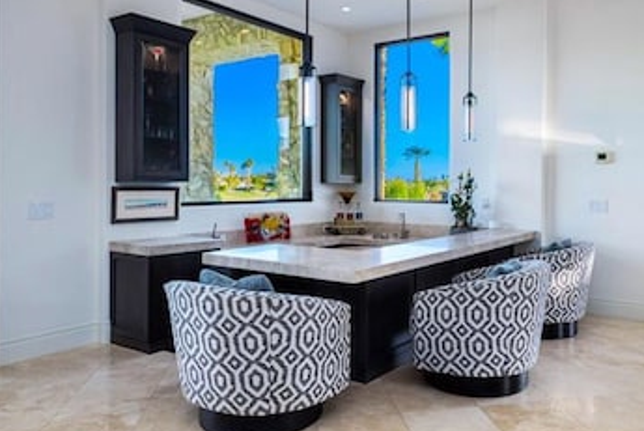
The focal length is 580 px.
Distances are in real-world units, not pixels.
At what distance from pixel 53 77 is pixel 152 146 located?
2.71 feet

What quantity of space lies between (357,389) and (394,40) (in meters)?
4.40

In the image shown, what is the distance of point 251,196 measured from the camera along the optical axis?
236 inches

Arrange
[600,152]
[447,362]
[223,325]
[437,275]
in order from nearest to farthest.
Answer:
[223,325], [447,362], [437,275], [600,152]

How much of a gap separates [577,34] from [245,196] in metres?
3.60

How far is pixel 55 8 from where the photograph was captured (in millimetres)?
4381

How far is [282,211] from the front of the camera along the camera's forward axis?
624 cm

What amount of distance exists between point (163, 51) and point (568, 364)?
384cm

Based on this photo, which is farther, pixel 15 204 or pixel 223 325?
pixel 15 204

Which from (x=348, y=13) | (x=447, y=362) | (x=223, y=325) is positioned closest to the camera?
(x=223, y=325)

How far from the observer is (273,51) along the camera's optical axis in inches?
243

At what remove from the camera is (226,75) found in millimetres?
5705

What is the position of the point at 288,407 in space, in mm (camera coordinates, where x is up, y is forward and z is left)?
(-911, 2860, 147)

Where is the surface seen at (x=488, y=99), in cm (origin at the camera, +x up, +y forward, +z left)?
(121, 589, -175)

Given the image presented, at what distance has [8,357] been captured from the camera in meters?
4.27

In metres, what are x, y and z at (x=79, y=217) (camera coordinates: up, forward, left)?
(0.00, 4.62, 1.80)

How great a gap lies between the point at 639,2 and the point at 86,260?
16.9 feet

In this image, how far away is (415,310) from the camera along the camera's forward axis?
3418mm

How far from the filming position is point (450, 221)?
6.21 m

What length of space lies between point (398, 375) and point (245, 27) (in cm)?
383

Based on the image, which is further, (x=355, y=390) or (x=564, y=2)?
(x=564, y=2)

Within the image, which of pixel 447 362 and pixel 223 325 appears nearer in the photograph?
pixel 223 325

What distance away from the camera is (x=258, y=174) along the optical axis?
19.9 ft
